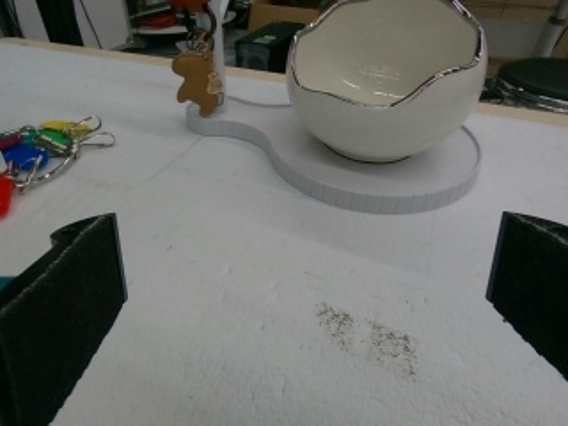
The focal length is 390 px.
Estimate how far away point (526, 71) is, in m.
1.004
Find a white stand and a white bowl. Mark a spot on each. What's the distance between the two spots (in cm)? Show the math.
White stand: pixel (412, 185), depth ≈ 26.4 cm
White bowl: pixel (387, 57), depth ≈ 30.9 cm
Difference across the image ≈ 10.6 cm
Depth difference = 30.9 - 26.4 = 4.5 cm
Straight-line distance = sqrt(difference across the image^2 + depth difference^2) = sqrt(10.6^2 + 4.5^2) = 11.5 cm
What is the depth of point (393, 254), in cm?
23.2
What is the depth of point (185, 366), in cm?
17.8
